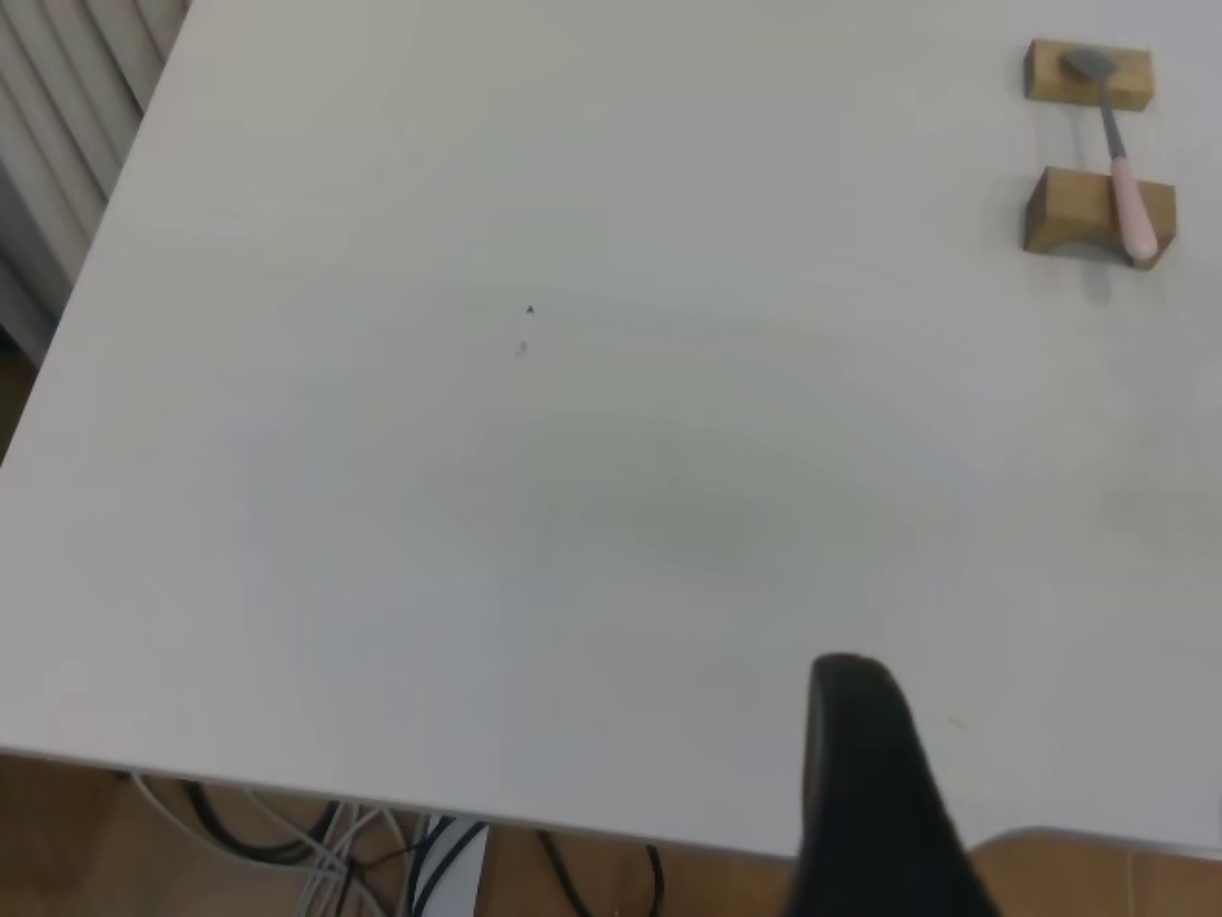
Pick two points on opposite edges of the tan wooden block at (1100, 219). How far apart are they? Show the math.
True span ≈ 3.2 cm
Edge pixels: (1097, 245), (1107, 177)
Apparent span = √((1107 − 1097)² + (245 − 177)²) = 69 px
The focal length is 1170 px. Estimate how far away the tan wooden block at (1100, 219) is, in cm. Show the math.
Depth = focal length × true span ÷ apparent span = 1170 × 3.2 ÷ 69 = 54.3 cm
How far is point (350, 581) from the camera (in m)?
0.50
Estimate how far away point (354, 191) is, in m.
0.60
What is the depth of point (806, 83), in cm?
63.4
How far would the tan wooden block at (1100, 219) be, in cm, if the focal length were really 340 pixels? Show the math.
Depth = focal length × true span ÷ apparent span = 340 × 3.2 ÷ 69 = 15.8 cm
